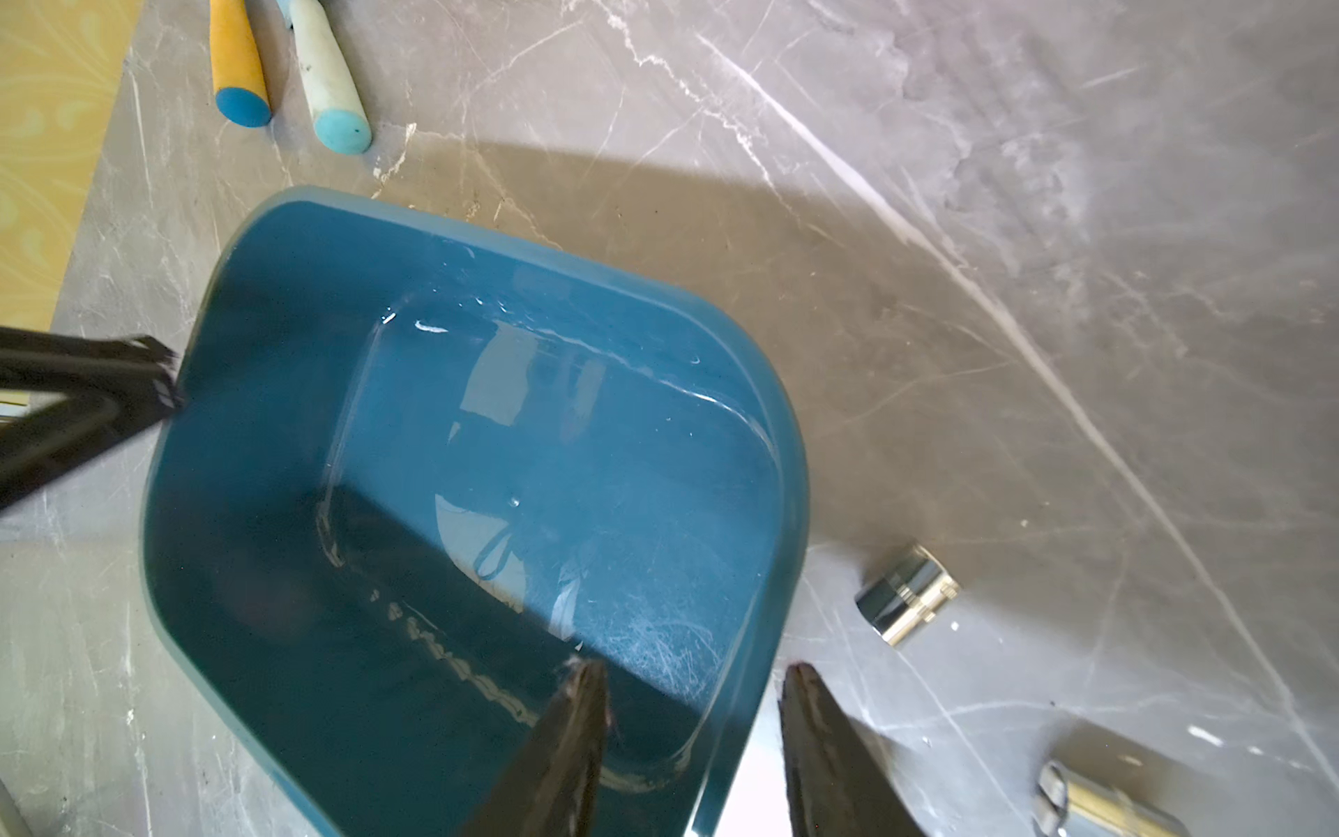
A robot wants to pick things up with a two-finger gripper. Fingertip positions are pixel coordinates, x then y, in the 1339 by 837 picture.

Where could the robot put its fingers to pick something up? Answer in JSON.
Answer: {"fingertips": [[858, 538], [953, 649]]}

